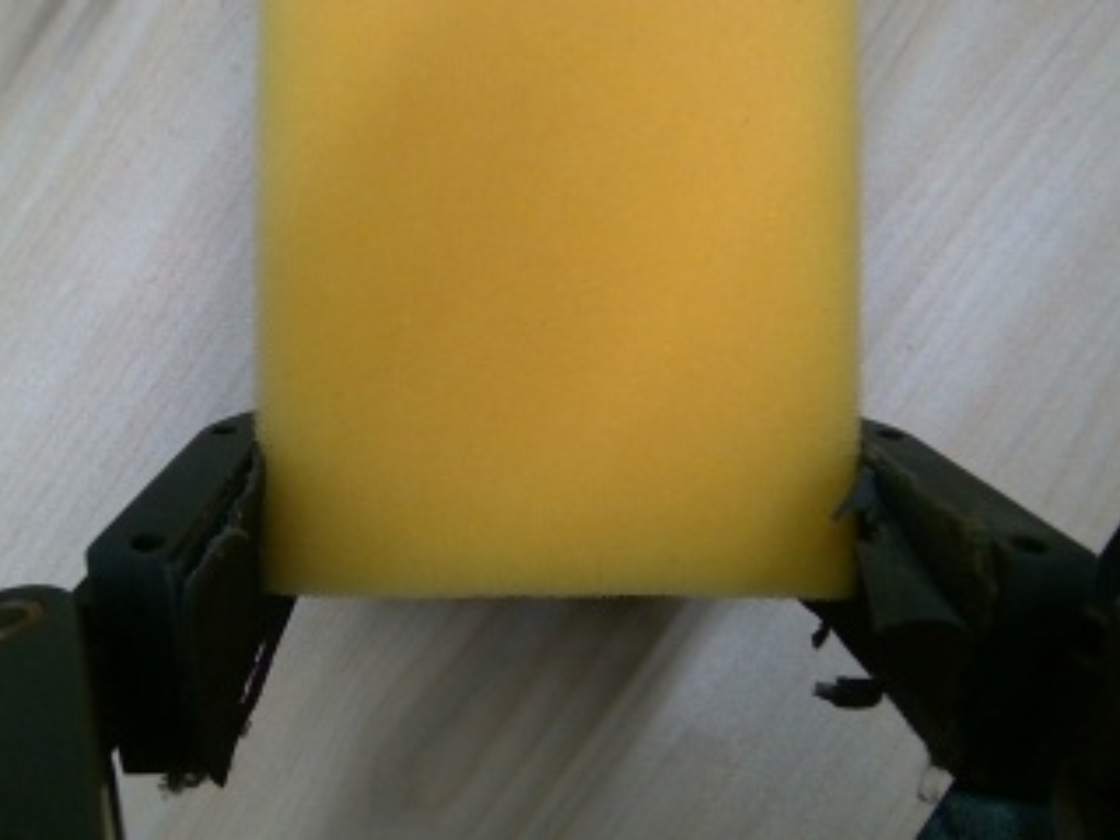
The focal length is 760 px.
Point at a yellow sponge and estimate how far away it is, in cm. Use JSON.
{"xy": [558, 208], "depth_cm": 7.7}
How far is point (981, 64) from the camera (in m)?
0.130
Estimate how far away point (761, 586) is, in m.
0.078
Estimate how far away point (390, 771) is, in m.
0.129
